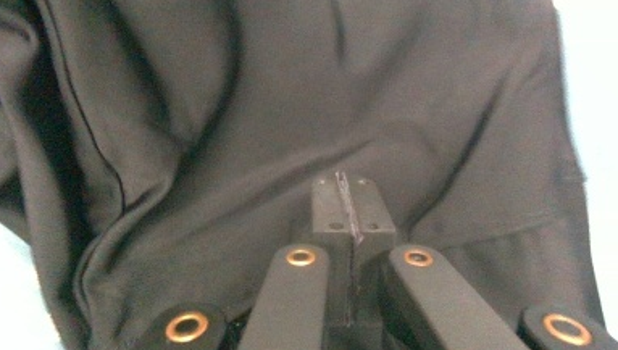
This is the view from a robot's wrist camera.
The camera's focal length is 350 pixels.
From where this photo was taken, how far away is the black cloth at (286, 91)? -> The camera is 13.3 centimetres from the black cloth at (286, 91).
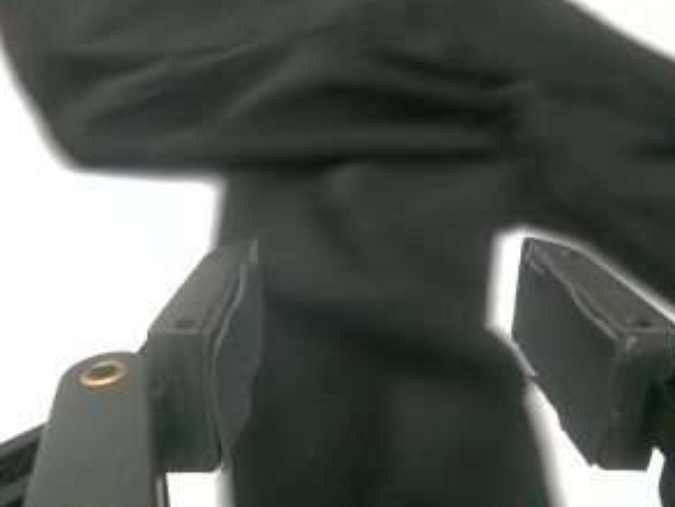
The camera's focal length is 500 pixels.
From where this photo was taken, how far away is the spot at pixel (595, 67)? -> The camera is 30.3 centimetres from the spot at pixel (595, 67).
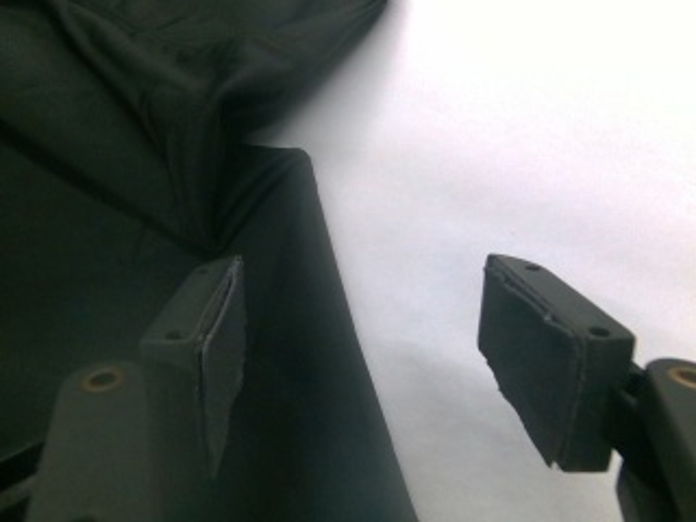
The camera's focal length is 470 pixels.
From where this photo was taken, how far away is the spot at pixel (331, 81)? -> The camera is 19.1 centimetres from the spot at pixel (331, 81).
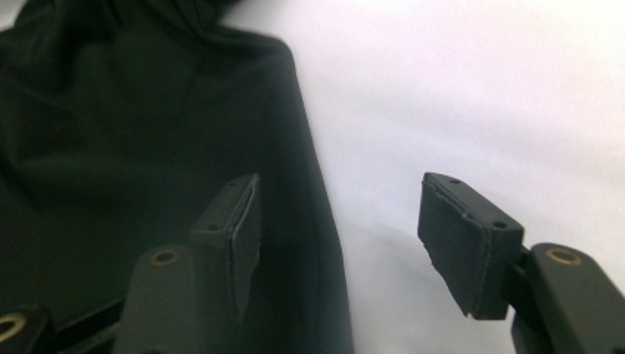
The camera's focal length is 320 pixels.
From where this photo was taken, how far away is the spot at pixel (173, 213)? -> The camera is 16.1 centimetres from the spot at pixel (173, 213).
